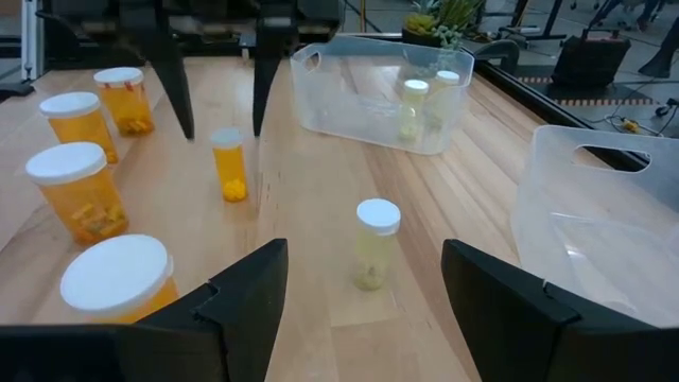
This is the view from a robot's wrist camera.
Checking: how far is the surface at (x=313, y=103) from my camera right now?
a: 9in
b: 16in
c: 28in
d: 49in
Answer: b
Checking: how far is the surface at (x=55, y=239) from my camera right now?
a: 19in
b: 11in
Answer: b
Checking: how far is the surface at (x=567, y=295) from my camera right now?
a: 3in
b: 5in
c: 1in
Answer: a
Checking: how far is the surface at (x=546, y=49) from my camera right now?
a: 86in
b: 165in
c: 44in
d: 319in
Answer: b
